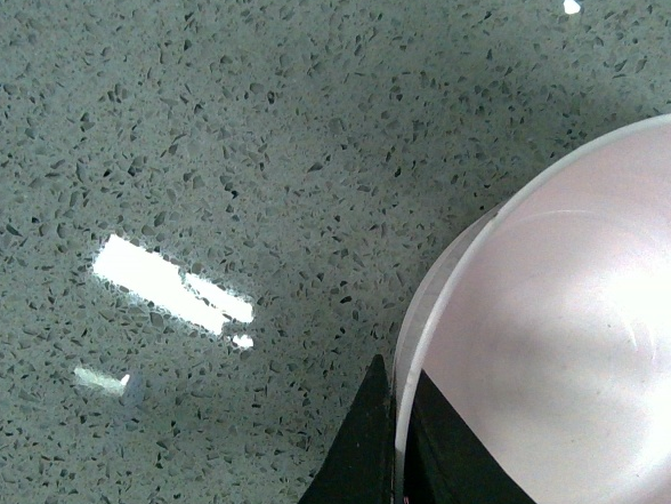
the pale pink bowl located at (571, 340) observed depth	12.5 centimeters
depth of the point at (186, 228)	11.8 centimeters
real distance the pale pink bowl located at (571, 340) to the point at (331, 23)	10.8 centimeters
